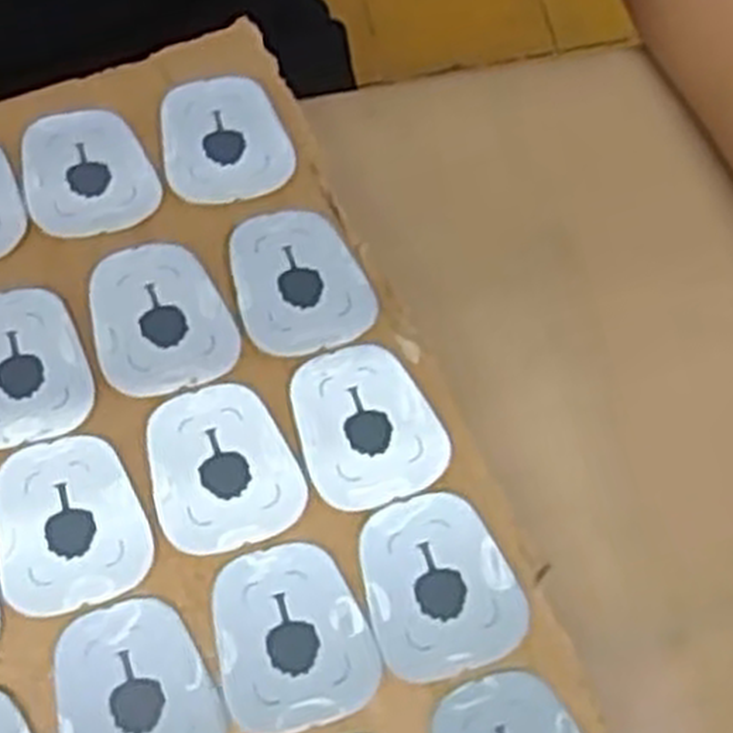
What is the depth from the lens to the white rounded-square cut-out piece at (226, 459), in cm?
24.5
